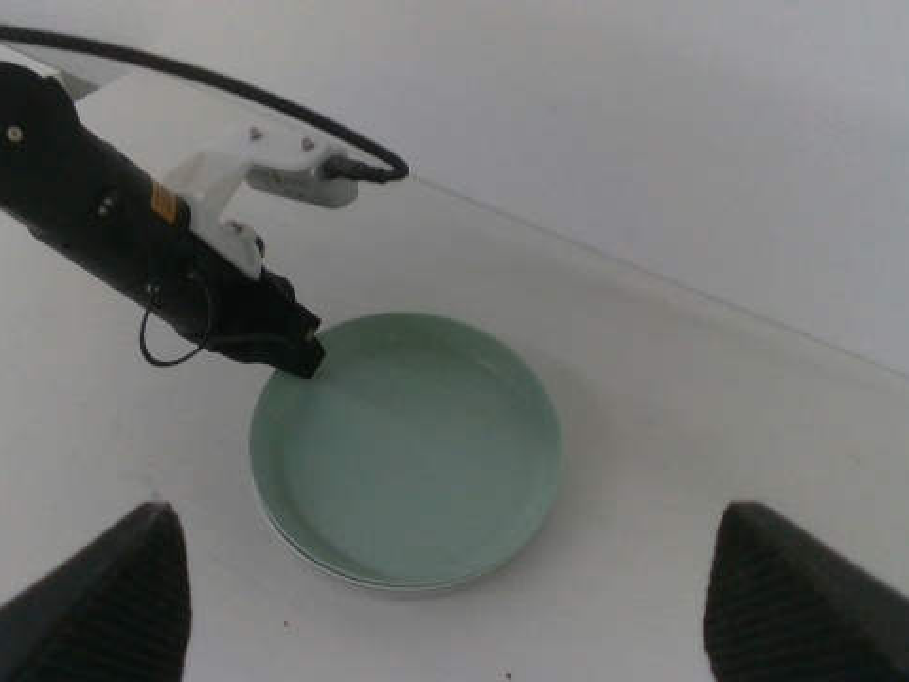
How far away is the mint green bowl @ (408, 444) from the hand's fingertips? Give it in millimetres. A rough figure will do.
=> roughly 432 mm
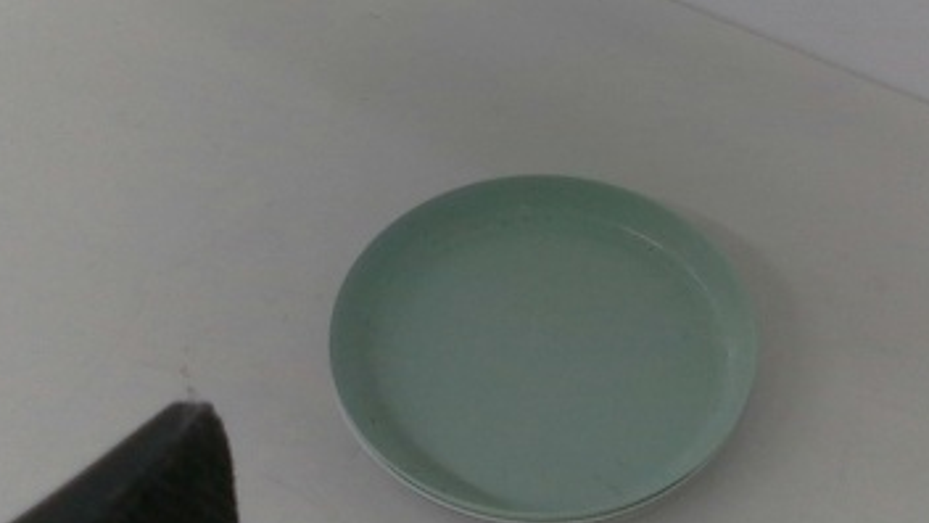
How far away is the mint green bowl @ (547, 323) from the hand's fingertips? Give it in millimetres. A rough figure will do.
=> roughly 436 mm
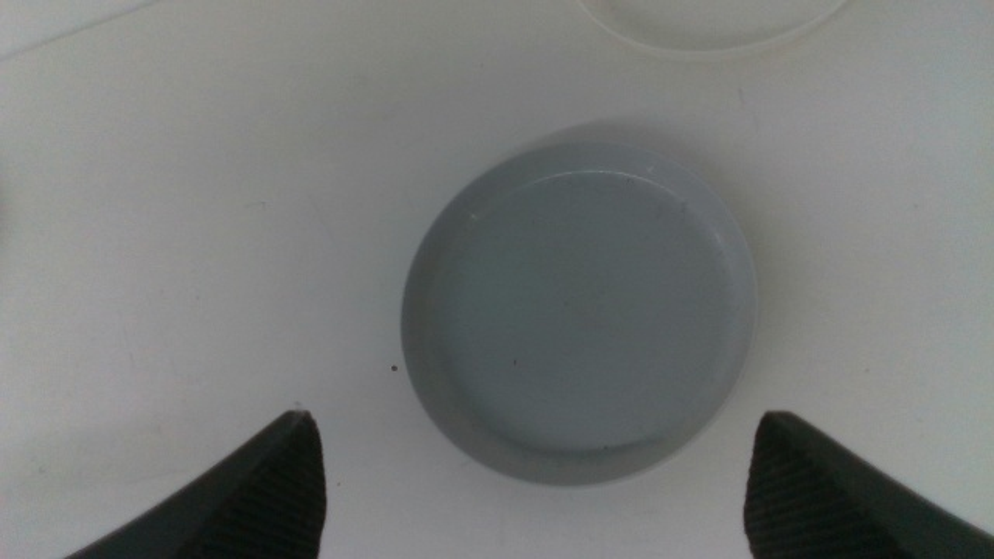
How far away is the grey bowl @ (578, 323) from the hand's fingertips? Give it in millimetres. A rough figure will do.
=> roughly 261 mm
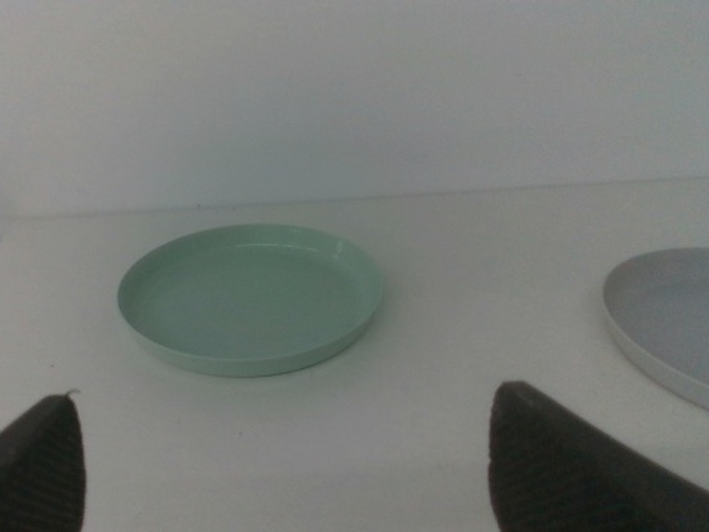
How far away is the mint green bowl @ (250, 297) from the hand's fingertips? Give it in millimetres. A rough figure will do.
=> roughly 364 mm
